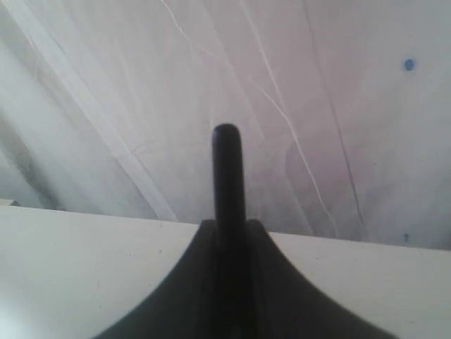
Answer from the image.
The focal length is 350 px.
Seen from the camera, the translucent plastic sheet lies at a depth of 381 millimetres.
